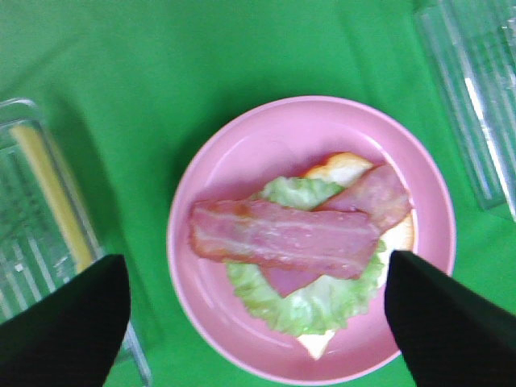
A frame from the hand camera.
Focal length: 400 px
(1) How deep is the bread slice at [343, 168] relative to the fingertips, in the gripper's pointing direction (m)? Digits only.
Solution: 0.171
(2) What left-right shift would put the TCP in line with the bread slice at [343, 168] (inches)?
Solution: right 2.6
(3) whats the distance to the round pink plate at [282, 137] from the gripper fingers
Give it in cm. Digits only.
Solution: 18.7
